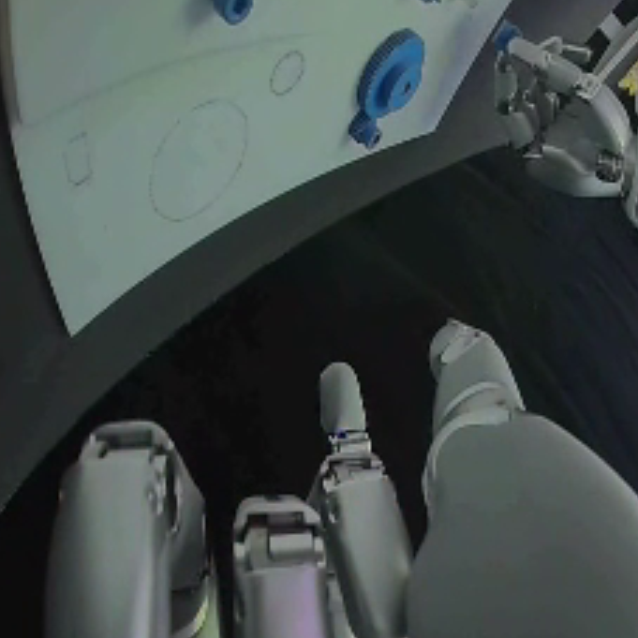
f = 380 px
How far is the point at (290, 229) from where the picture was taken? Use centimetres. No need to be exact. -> approx. 38 cm
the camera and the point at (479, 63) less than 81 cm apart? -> yes
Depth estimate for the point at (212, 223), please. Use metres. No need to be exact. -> approx. 0.26 m
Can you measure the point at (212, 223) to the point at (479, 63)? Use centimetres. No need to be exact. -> approx. 33 cm
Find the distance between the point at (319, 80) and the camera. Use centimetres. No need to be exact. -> approx. 24 cm
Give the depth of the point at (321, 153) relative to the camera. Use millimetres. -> approx. 308 mm
